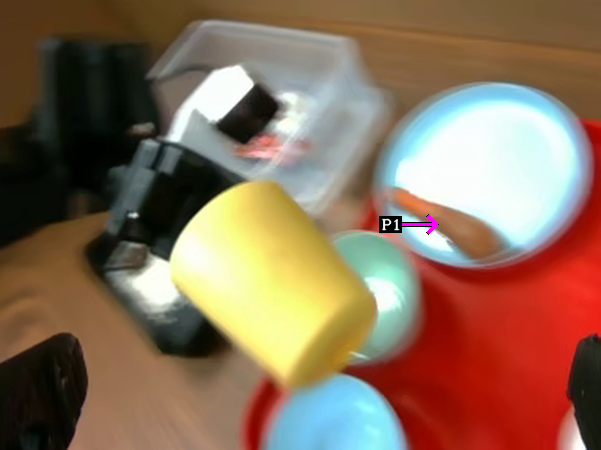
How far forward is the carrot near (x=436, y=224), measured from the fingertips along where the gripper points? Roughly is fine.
32 centimetres

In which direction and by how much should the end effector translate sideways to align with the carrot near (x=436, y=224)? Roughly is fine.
9 centimetres to the right

